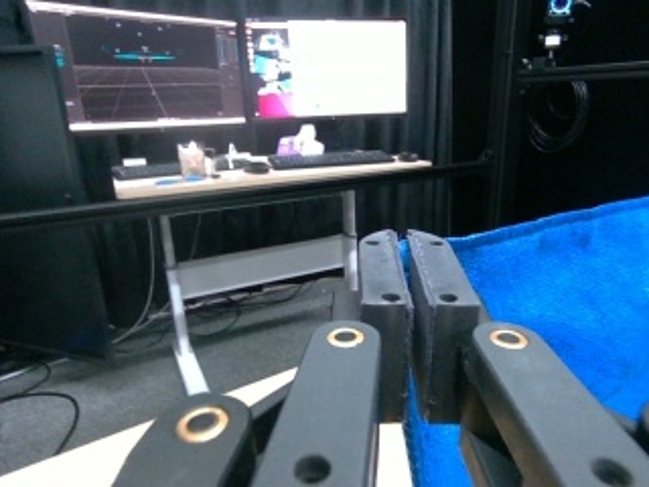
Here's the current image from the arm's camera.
Prompt: How far is the keyboard at pixel (333, 159) to the spot at (39, 396)?
Response: 1.32 m

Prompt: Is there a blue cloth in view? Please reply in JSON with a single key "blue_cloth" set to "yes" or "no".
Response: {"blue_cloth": "yes"}

Prompt: Say the depth of the spot at (633, 41).
Response: 1.16 m

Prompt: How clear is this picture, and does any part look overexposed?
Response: The picture is a bit soft and grainy, and the white area on the right-hand monitor looks overexposed.

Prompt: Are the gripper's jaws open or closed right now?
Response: The gripper looks closed or very nearly so, with only a thin gap between its fingers.

